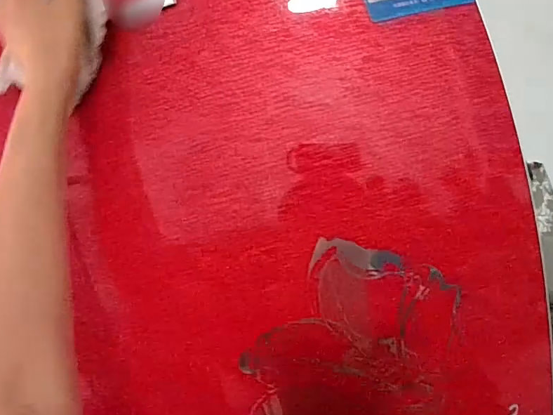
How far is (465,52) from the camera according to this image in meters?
0.32

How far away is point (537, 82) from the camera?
154.3 cm

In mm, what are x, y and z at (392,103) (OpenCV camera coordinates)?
(94, -84, 333)

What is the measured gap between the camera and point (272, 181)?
1.141ft

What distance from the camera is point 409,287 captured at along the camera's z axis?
0.35 metres

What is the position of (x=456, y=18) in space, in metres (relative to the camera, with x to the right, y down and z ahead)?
(0.152, -0.160, 0.319)

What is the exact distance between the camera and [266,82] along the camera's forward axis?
33.9 cm

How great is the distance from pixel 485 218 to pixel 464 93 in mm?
107

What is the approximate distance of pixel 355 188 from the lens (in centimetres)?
34.1

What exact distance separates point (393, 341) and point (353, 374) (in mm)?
45

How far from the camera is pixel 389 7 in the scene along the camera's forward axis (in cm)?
32.1

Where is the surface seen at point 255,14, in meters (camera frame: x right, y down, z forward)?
(-0.018, -0.159, 0.334)

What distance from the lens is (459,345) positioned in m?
0.35

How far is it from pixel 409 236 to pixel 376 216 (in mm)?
34

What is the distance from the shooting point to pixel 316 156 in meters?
0.34
